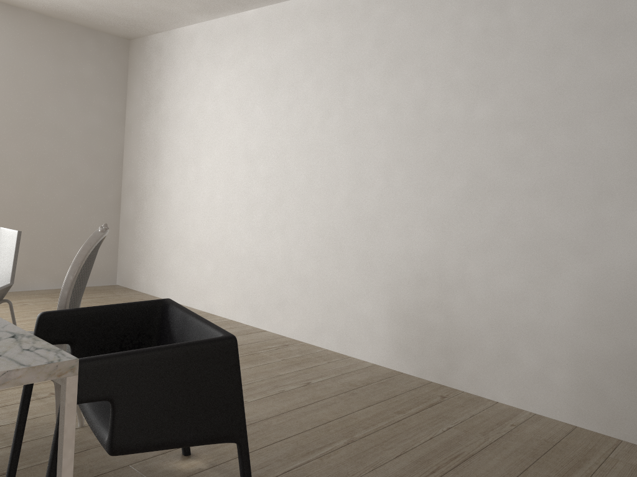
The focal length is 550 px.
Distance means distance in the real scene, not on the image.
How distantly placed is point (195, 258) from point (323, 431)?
258 cm

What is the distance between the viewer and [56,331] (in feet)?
5.71

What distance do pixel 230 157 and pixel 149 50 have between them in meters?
1.59

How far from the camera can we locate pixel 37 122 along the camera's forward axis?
4.74 meters

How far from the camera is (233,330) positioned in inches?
157

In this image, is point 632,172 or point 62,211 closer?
point 632,172

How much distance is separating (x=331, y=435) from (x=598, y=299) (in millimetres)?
1390

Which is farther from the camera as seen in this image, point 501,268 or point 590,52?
point 501,268

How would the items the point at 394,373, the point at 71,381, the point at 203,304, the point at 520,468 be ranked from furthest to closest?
the point at 203,304
the point at 394,373
the point at 520,468
the point at 71,381

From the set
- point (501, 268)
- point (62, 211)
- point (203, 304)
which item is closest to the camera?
point (501, 268)

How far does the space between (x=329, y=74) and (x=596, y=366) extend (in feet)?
7.70

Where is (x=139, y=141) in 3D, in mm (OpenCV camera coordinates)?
(-1687, -915, 5187)

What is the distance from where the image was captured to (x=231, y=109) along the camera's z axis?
4.31 metres

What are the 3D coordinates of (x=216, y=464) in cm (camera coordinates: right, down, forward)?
(-37, 82, 198)

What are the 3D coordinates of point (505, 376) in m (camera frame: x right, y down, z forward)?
(0.97, 0.72, 2.86)

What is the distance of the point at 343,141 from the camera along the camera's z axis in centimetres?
357

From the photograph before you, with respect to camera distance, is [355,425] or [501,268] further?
[501,268]

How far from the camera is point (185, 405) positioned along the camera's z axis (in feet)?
4.71

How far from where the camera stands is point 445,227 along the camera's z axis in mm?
3092

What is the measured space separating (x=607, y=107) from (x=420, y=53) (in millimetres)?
1097

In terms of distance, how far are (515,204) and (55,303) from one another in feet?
11.6

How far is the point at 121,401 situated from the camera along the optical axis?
1342mm

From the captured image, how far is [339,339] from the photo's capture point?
11.8 feet
